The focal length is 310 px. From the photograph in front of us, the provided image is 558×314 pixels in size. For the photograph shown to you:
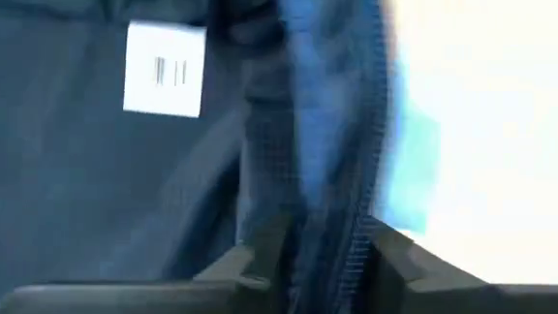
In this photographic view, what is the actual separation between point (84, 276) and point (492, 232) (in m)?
0.216

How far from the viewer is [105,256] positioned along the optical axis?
0.476ft

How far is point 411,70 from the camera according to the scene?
0.491 ft

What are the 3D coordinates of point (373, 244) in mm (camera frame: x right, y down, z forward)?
(22, 20, 72)

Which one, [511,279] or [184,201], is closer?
[184,201]

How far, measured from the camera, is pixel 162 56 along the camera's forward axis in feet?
0.474

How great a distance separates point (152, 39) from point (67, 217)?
9.1 centimetres

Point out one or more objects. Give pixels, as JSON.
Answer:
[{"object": "backpack", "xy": [336, 225]}]

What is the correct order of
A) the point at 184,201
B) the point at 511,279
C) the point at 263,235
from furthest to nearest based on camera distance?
the point at 511,279 → the point at 184,201 → the point at 263,235

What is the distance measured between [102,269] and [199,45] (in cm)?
11.2

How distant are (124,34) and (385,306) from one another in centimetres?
15.0

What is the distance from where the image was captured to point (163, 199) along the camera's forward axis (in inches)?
5.74

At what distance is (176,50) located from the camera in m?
0.145

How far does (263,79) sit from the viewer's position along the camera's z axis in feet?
0.461

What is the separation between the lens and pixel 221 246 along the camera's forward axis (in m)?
0.147

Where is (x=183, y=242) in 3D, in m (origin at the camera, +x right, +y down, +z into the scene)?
(-0.043, 0.039, 0.143)

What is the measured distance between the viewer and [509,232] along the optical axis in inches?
7.04
